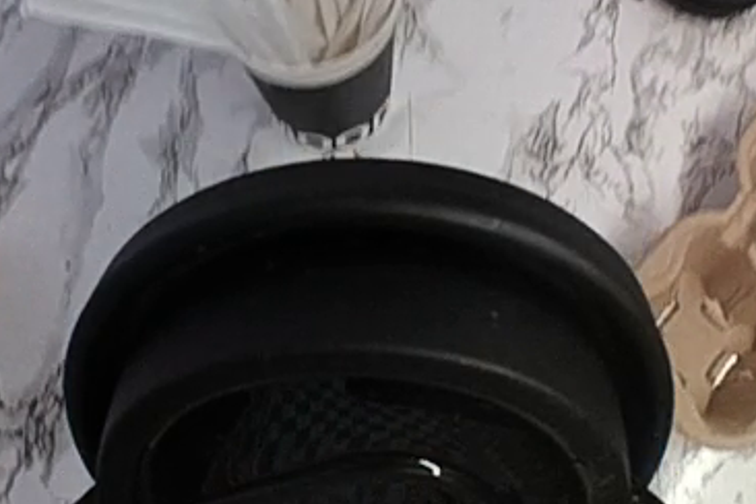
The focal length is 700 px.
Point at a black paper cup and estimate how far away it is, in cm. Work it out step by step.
Position in the image: (333, 112)
Edges: (274, 113), (390, 86)
Size in pixels = sqrt((390 - 274)^2 + (113 - 86)^2) = 119 px
True size ≈ 6.0 cm
Distance = focal length * true size / size in pixels = 700 * 6.0 / 119 = 35.3 cm
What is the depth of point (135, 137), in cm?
41.0
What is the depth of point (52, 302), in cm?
36.8
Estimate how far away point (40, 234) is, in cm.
38.7
